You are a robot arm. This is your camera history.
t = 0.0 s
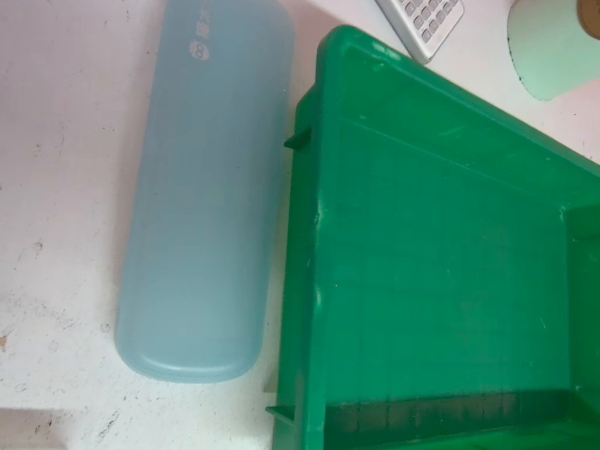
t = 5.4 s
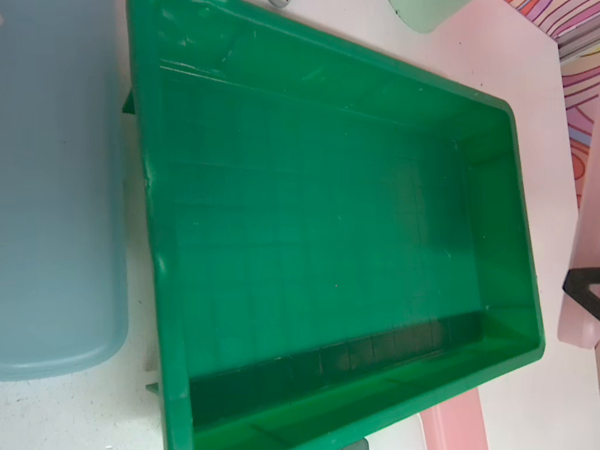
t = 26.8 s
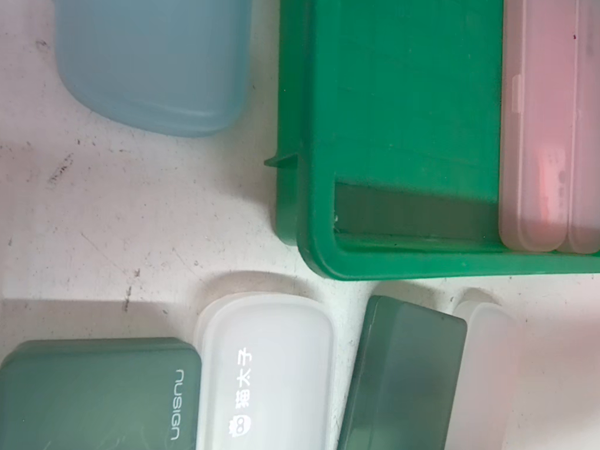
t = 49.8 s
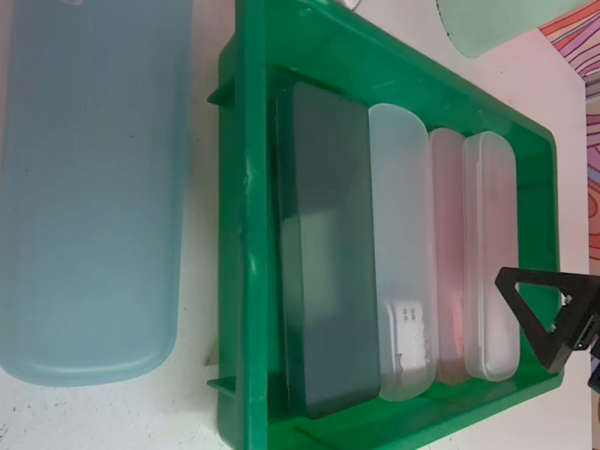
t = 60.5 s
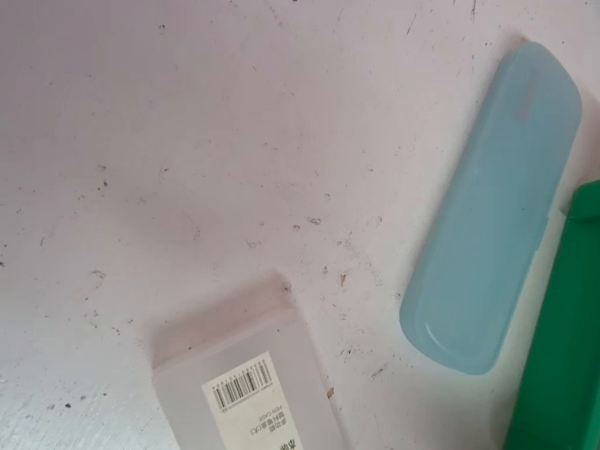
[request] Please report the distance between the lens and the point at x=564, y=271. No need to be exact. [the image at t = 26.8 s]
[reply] ~24 cm
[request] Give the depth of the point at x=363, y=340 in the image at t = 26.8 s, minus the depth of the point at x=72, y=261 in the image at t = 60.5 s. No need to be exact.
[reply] 5 cm
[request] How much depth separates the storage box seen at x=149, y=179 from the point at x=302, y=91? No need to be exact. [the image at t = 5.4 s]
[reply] ~13 cm
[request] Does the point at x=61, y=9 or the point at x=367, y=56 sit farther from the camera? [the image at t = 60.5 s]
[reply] the point at x=367, y=56
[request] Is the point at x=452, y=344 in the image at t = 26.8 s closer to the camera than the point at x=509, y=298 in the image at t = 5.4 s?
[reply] yes
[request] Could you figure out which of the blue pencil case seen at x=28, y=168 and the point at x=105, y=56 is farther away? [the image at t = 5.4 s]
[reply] the point at x=105, y=56
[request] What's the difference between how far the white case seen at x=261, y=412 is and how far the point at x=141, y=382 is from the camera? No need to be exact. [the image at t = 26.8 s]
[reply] ~3 cm
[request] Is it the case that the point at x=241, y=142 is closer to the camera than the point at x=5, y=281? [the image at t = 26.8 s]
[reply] no
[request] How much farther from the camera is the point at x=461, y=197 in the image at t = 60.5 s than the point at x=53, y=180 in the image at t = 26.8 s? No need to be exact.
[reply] 8 cm
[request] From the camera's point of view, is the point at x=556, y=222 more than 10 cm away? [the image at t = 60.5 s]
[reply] yes
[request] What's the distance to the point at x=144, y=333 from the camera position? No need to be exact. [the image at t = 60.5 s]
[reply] ~18 cm
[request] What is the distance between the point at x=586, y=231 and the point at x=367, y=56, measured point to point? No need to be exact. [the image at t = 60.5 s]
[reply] ~20 cm
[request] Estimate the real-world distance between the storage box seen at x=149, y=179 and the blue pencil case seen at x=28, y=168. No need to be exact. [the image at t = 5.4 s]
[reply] ~6 cm
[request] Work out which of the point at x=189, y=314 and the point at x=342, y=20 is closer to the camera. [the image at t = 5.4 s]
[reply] the point at x=189, y=314
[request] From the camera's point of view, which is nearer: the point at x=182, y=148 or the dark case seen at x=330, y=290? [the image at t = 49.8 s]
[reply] the point at x=182, y=148
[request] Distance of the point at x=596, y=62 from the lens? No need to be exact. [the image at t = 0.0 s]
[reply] ~38 cm
